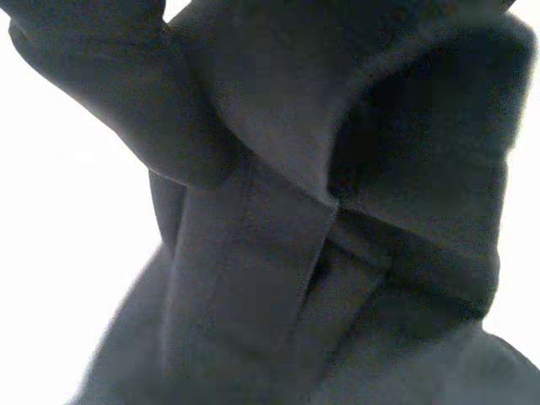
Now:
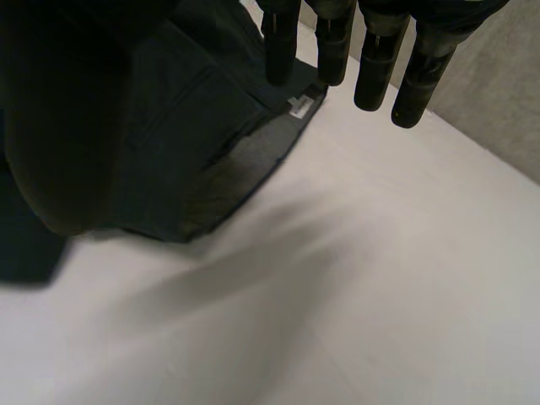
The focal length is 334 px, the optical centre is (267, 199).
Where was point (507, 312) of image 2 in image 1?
out of view
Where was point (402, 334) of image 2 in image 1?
out of view
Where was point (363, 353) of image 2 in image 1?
out of view
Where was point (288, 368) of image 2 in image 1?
out of view
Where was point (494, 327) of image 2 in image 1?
out of view
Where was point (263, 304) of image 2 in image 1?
out of view
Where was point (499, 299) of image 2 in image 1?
out of view
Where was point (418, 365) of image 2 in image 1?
out of view
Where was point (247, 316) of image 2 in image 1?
out of view
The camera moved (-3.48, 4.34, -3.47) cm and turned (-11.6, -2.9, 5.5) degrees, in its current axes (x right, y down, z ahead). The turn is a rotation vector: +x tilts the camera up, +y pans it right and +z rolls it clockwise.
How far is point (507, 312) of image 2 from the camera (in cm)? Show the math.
Same point in image 1: out of view, so can't triangulate
Estimated depth ≈ 26.7 cm
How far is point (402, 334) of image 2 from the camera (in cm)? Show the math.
Same point in image 1: out of view, so can't triangulate
Estimated depth ≈ 21.6 cm
